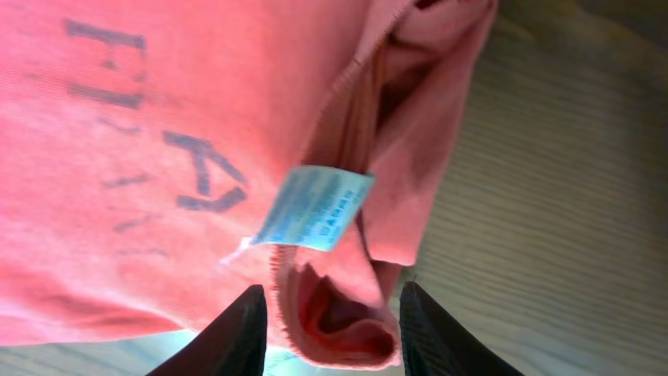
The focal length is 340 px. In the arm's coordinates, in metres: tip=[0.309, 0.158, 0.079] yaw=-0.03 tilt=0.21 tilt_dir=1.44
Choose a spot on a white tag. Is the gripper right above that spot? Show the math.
White tag: at (318, 229)
Where the gripper would land: (329, 253)
Error right in the picture ≈ -0.003 m
Error up in the picture ≈ 0.016 m
Picture right, in the arm's axes = (cos(yaw), sin(yaw)) = (cos(-0.03), sin(-0.03)) = (1.000, -0.030)
Picture up, in the arm's axes = (-sin(yaw), cos(yaw)) = (0.030, 1.000)
Move = error right × picture right + error up × picture up = -0.003 × (1.000, -0.030) + 0.016 × (0.030, 1.000) = (-0.003, 0.016) m
New position = tip + move = (0.309, 0.158) + (-0.003, 0.016) = (0.306, 0.174) m
Distance to move = √((-0.003)² + 0.016²) = 0.016 m
Lined up (within 0.02 m)? 0.016 < 0.02, so yes
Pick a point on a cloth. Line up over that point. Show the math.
Cloth: at (172, 98)
Where the gripper would land: (329, 253)
Error right in the picture ≈ -0.051 m
Error up in the picture ≈ 0.059 m
Picture right, in the arm's axes = (cos(yaw), sin(yaw)) = (cos(-0.03), sin(-0.03)) = (1.000, -0.030)
Picture up, in the arm's axes = (-sin(yaw), cos(yaw)) = (0.030, 1.000)
Move = error right × picture right + error up × picture up = -0.051 × (1.000, -0.030) + 0.059 × (0.030, 1.000) = (-0.049, 0.061) m
New position = tip + move = (0.309, 0.158) + (-0.049, 0.061) = (0.260, 0.219) m
Distance to move = √((-0.049)² + 0.061²) = 0.078 m
Already lined up (within 0.02 m)? 0.078 ≥ 0.02, so no
